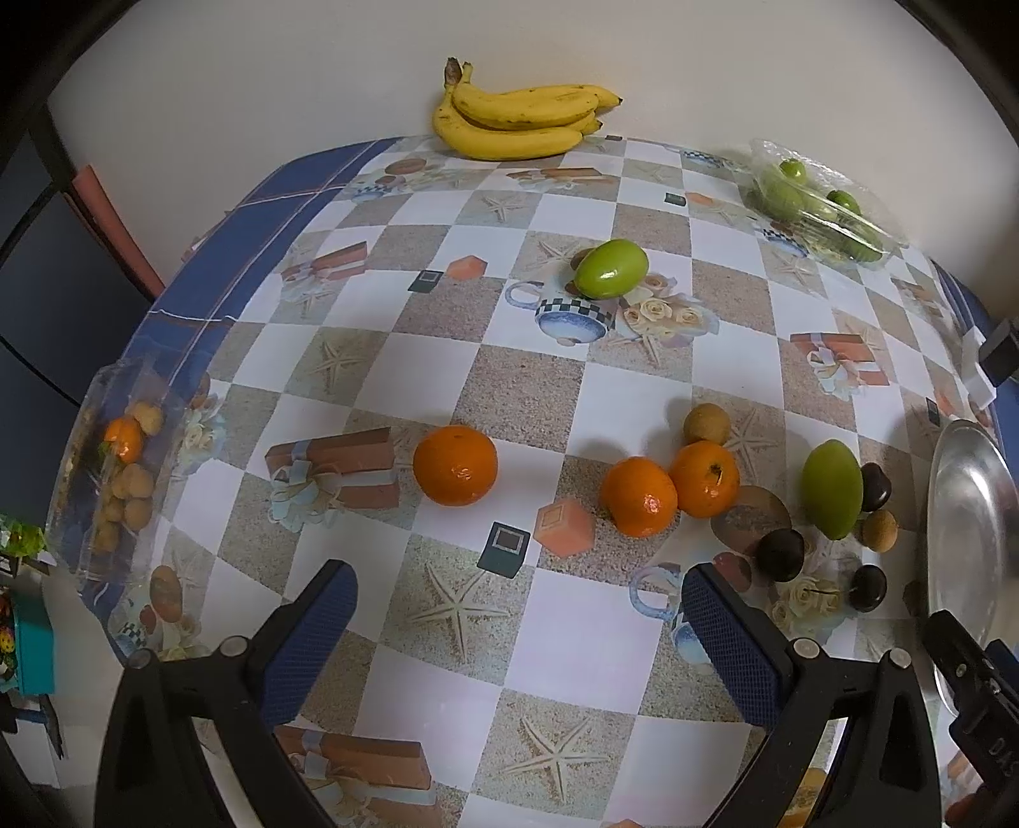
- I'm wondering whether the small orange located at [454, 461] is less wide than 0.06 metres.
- Yes.
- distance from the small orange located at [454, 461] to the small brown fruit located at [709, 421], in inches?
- 5 inches.
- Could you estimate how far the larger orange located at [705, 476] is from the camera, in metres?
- 0.16 metres.
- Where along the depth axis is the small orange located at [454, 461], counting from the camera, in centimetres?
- 17 centimetres.
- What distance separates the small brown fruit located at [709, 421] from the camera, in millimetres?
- 185 millimetres.
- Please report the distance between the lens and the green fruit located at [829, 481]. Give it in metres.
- 0.15 metres.
